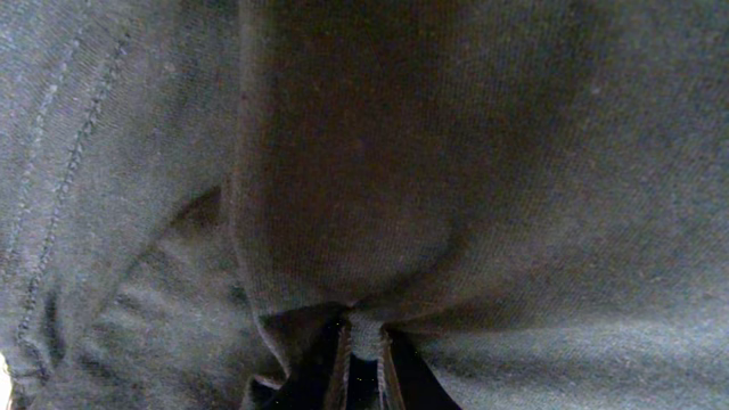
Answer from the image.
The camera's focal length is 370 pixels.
[request] Compare the spot at x=499, y=374 with the spot at x=346, y=106: which one is closer to the camera?
[reply] The spot at x=346, y=106.
[request] how far is the spot at x=499, y=374 from the spot at x=475, y=293 in real life
[reply] 2.8 cm.
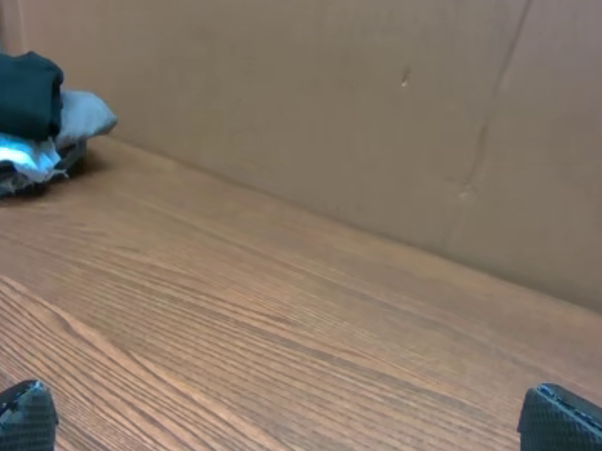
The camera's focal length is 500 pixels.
[request] Compare the spot at x=86, y=360 with the spot at x=479, y=270: which one is closer to the camera?
[reply] The spot at x=86, y=360.
[request] how far is the spot at x=253, y=360 from the spot at x=45, y=304 in real life
[reply] 18.3 cm.
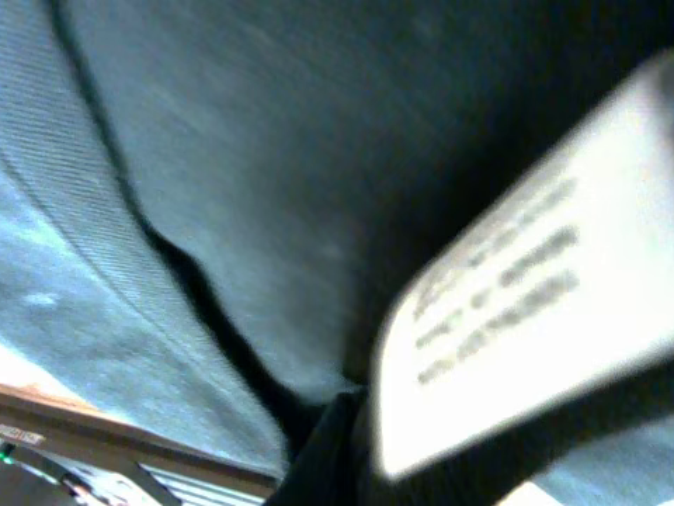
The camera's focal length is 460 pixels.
[request] how far is the spot at x=138, y=145 from the spot at x=398, y=189 in real life
[reply] 5.3 cm.
